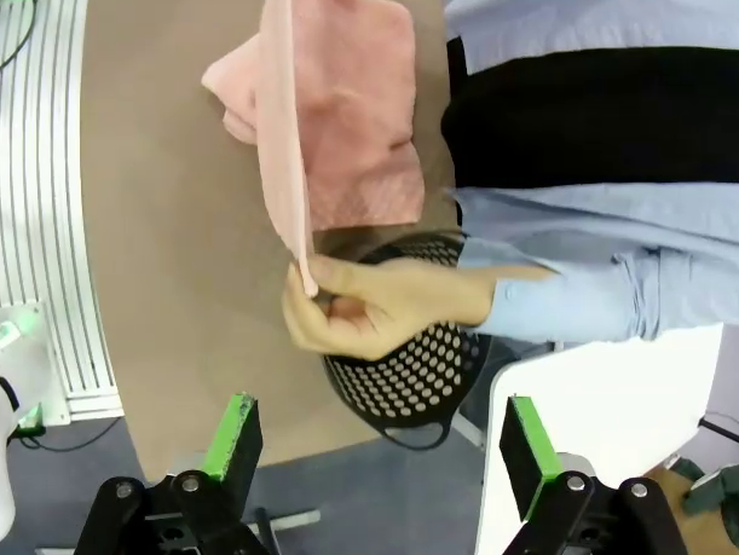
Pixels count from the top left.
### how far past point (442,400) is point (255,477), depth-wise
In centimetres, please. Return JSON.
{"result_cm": 101.1}

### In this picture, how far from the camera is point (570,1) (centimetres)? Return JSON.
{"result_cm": 46.6}

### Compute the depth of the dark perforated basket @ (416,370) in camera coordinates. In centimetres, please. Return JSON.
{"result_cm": 59.6}

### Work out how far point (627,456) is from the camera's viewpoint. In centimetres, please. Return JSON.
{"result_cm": 111.6}

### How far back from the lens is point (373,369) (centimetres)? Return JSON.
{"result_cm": 59.6}

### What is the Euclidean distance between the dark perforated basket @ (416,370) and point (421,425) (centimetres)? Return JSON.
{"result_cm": 7.9}

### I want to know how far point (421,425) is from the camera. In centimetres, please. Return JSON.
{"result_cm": 55.0}

